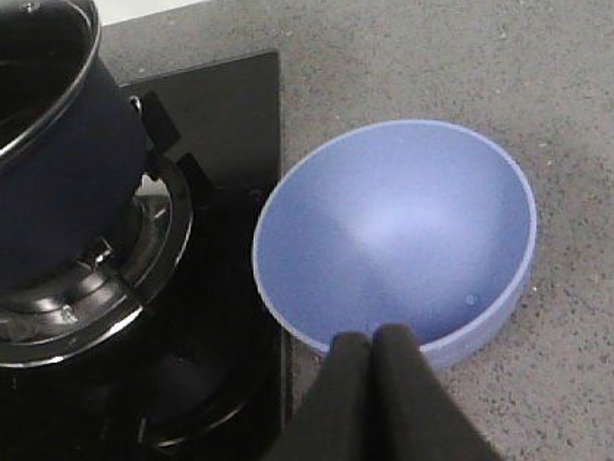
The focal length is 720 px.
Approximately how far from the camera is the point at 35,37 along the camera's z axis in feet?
1.392

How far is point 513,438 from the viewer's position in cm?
35.9

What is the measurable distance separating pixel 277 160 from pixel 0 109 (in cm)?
18.8

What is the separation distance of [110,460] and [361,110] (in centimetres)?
28.5

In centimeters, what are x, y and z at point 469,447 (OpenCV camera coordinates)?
(1.8, 2.4, 7.9)

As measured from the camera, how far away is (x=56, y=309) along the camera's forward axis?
1.557 ft

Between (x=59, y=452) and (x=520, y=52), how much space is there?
0.402 meters

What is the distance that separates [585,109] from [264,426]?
29.0 centimetres

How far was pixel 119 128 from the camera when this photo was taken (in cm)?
42.8

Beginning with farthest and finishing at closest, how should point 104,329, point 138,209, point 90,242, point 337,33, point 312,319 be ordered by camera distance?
point 337,33 > point 138,209 > point 104,329 > point 90,242 > point 312,319

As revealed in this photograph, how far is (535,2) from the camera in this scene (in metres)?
0.546

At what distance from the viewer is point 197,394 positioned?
424 millimetres

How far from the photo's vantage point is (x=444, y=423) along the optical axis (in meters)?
0.084

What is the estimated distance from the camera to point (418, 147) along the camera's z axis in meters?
0.416

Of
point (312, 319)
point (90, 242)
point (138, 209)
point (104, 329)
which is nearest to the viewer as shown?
point (312, 319)

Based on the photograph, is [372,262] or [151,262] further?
[151,262]

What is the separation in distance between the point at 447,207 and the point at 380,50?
0.195m

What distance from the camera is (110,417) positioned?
431 millimetres

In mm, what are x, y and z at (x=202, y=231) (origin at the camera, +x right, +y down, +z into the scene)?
(-70, 0, 499)

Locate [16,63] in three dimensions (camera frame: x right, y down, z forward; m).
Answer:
(-0.160, -0.093, 0.413)

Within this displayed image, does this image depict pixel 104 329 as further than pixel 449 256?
Yes

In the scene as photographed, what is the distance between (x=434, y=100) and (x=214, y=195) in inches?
6.82

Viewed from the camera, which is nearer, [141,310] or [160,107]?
[141,310]
